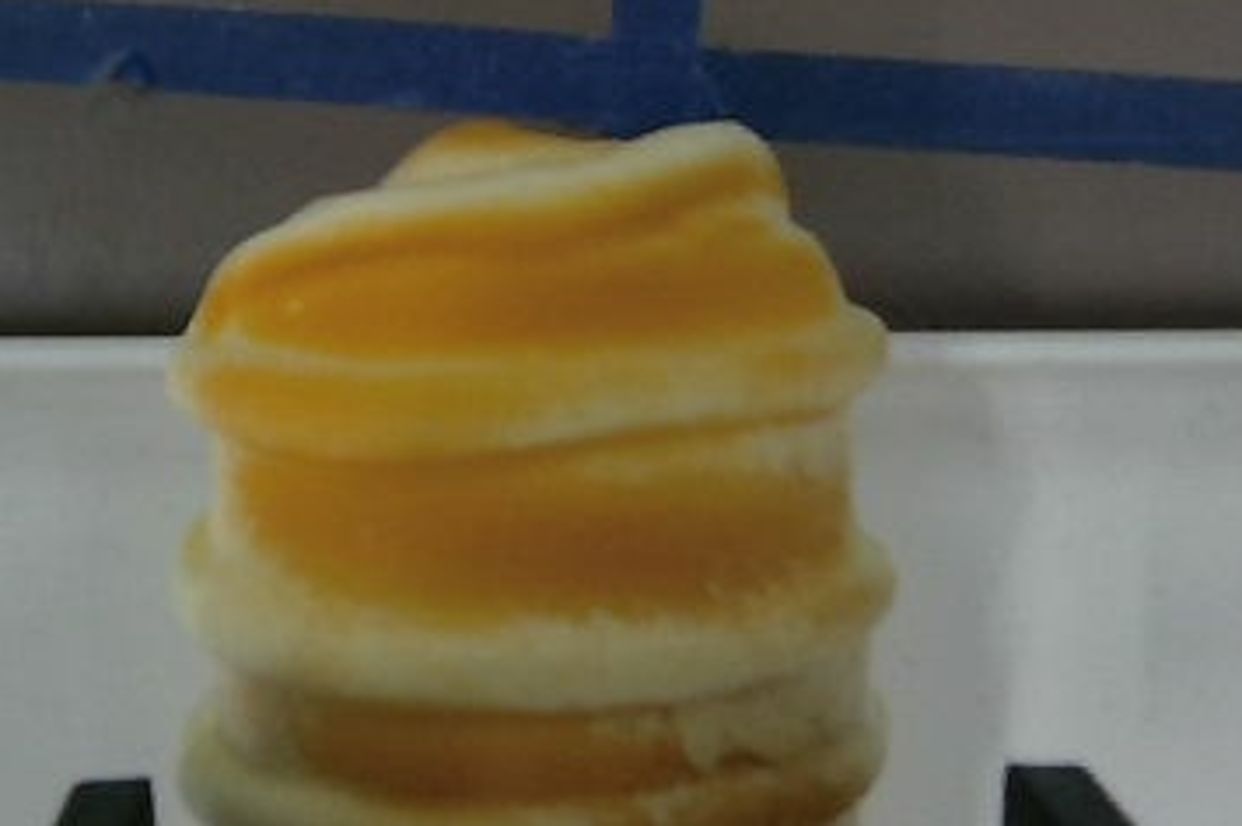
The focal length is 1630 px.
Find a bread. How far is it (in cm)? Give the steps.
Position in the image: (533, 456)
Edge pixels: (183, 601), (886, 601)
Span in pixels = 886 - 183 = 703 px
Actual span ≈ 6.3 cm
Depth = focal length × actual span / span in pixels = 1630 × 6.3 / 703 = 14.6 cm
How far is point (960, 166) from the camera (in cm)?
18.5
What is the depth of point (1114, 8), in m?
0.184
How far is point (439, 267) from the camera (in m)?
0.137
